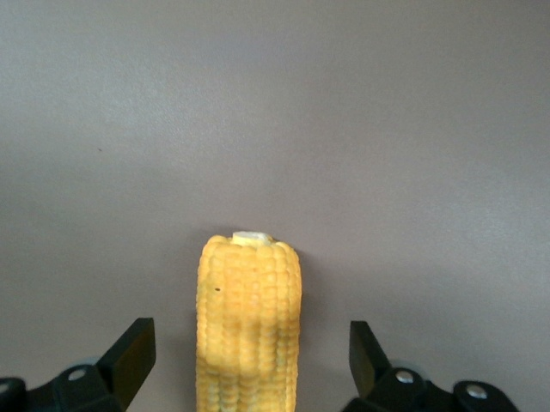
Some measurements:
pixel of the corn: (249,318)
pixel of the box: Not in this picture
